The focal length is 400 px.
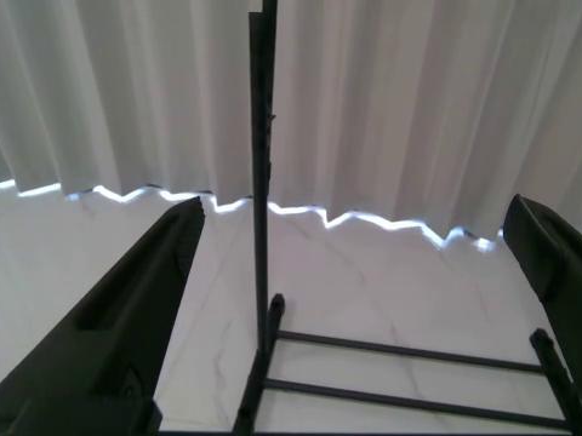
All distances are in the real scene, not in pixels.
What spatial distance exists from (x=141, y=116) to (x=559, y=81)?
137.6cm

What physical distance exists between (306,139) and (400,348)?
0.757m

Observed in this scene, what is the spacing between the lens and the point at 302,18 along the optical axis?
117.0 centimetres

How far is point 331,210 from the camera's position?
145.4 cm

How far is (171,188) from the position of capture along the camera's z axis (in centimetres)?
155.0

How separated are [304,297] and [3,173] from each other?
124.9 centimetres

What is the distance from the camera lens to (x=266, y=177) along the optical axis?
0.619m

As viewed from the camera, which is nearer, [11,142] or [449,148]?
[449,148]

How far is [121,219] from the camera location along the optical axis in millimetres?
1427

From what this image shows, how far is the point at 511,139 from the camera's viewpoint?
3.979ft

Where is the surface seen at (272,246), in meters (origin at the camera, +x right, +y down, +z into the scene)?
(-0.059, 0.097, 1.335)

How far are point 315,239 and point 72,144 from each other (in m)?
0.942

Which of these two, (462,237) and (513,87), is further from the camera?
(462,237)

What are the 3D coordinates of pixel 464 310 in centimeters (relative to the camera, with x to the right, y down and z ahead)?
(51.3, 27.4, 111.3)

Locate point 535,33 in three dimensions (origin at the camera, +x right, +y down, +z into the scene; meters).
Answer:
(0.698, -0.529, 1.063)

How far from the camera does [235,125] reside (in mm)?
1391

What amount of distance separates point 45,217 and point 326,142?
3.304 ft

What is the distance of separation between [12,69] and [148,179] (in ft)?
1.758

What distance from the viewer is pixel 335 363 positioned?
95.0 centimetres

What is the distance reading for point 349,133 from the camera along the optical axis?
1.333 metres
